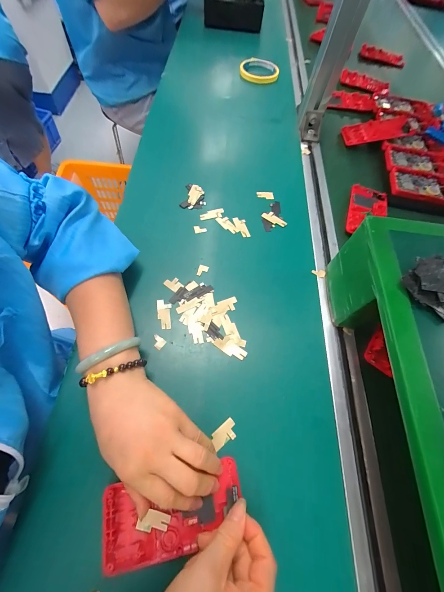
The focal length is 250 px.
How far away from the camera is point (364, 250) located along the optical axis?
0.274m

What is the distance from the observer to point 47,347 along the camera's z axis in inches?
10.39

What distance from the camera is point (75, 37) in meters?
0.744

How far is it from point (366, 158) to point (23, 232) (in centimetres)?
56.4

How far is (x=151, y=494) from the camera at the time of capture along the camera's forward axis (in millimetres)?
206

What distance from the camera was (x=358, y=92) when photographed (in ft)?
1.931

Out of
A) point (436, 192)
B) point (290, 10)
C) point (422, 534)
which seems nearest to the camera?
point (422, 534)

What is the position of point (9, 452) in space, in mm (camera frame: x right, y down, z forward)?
(-150, 110, 179)

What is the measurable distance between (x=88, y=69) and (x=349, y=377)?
111.1 centimetres

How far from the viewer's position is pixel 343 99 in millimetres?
564

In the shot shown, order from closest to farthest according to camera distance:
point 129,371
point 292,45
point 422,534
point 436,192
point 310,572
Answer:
point 129,371 < point 310,572 < point 422,534 < point 436,192 < point 292,45

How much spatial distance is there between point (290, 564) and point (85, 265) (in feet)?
1.279

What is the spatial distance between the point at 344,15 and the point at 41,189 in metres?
0.459

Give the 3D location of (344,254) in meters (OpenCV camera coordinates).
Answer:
(0.151, -0.051, 0.314)

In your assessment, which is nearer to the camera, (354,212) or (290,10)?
(354,212)

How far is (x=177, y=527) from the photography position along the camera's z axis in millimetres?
228

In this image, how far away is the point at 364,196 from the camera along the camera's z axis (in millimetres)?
437

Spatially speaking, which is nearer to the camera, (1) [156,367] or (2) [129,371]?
(2) [129,371]

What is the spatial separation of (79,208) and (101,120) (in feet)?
6.079

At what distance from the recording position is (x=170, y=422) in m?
0.221

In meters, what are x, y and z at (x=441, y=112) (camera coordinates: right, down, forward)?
(0.464, -0.390, 0.538)

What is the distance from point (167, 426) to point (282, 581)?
22.3cm

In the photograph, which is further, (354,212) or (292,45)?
(292,45)
